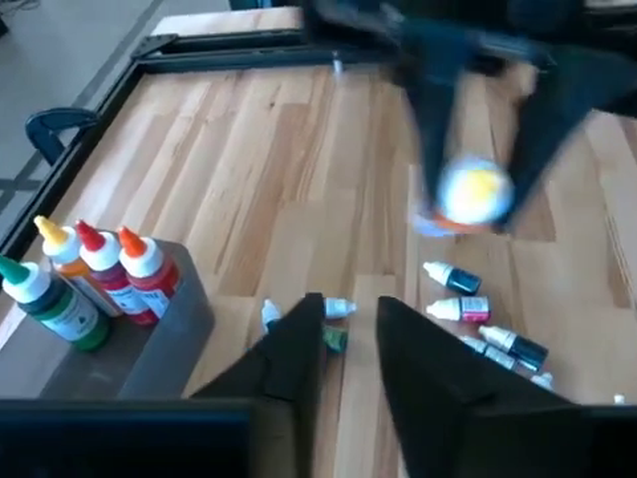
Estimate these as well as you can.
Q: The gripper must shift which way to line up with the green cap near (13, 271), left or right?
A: Left
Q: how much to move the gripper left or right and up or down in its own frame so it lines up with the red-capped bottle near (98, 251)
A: 6.8 inches left and 2.3 inches down
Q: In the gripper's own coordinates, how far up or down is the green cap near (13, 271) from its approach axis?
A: 2.6 inches down
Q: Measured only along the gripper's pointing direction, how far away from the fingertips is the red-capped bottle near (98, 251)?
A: Approx. 7.8 inches
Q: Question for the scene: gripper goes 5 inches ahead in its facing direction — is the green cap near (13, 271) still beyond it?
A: Yes
